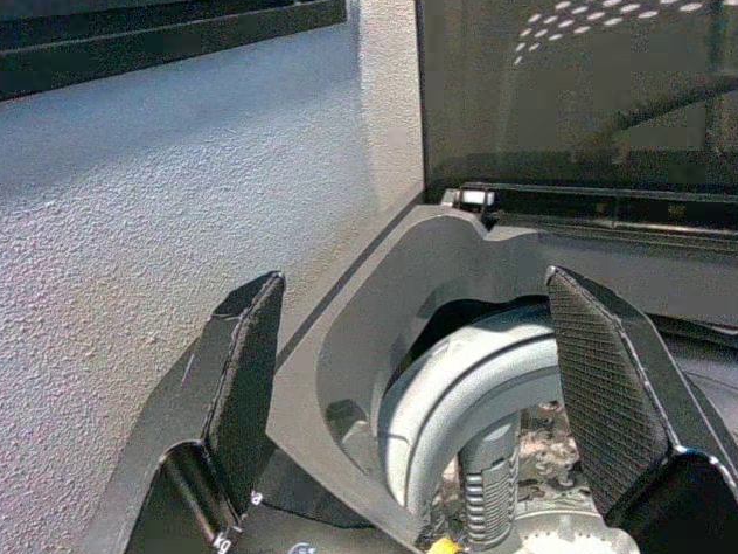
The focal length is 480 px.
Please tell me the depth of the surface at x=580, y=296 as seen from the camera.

3.7in

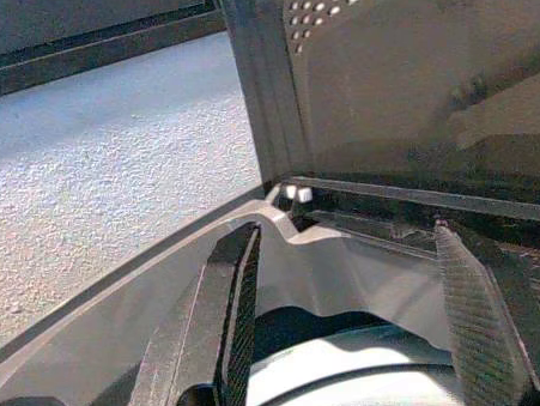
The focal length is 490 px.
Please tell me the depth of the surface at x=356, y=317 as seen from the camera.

15.5in

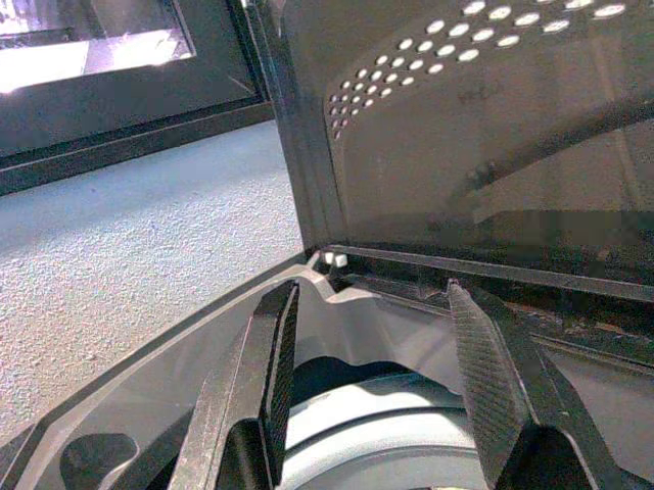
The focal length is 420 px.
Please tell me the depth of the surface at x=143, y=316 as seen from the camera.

19.6in

